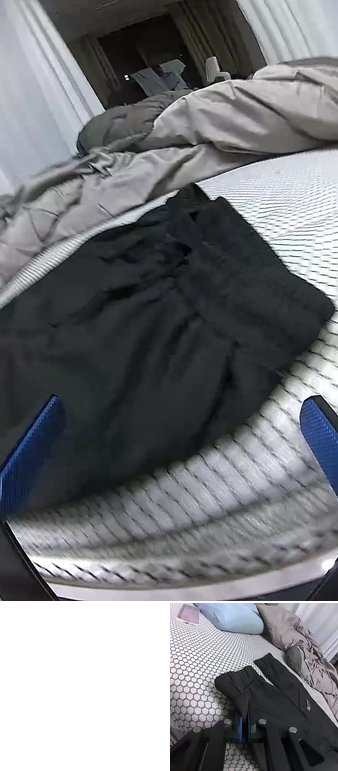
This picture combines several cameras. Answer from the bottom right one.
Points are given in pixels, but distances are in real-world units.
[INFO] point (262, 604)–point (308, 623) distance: 1.03 m
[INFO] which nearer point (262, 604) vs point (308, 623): point (262, 604)
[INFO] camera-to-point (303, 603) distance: 1.31 m
